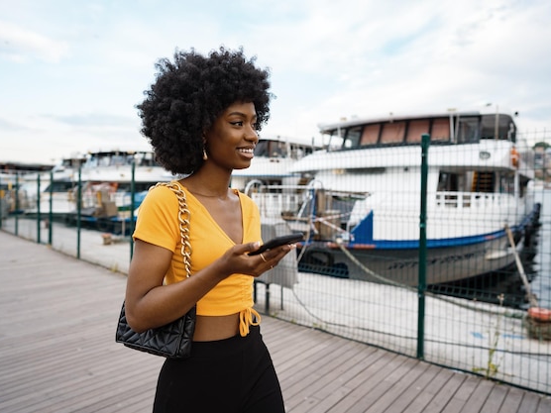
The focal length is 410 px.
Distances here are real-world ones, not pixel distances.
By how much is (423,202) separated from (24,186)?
22.9 metres

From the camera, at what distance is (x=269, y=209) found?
415 inches

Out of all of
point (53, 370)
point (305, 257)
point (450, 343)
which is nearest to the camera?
point (53, 370)

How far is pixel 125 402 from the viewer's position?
305 cm

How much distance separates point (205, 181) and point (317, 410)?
2260 millimetres

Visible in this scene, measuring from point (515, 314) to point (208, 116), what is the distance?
5161mm

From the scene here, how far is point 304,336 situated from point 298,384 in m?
1.18

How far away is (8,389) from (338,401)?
8.56 feet

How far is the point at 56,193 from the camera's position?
59.1 feet

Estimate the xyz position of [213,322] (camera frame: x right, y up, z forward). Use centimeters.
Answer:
(-22, -41, 143)

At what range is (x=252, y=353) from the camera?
152 centimetres

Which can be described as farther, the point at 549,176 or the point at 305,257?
the point at 305,257

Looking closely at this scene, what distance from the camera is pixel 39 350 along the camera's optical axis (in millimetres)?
3956

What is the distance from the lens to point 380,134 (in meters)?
12.4

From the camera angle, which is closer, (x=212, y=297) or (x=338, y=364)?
(x=212, y=297)

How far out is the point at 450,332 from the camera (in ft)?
16.6

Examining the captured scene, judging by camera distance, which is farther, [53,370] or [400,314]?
[400,314]

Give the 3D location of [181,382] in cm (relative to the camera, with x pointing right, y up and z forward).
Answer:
(-32, -61, 139)

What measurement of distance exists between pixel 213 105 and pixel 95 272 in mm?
7006

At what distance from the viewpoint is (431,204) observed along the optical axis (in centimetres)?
897

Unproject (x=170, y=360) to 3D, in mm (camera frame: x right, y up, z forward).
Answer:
(-375, -549, 1441)

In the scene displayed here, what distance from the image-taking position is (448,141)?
35.8 feet

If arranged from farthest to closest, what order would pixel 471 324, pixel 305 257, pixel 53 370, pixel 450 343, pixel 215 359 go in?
1. pixel 305 257
2. pixel 471 324
3. pixel 450 343
4. pixel 53 370
5. pixel 215 359
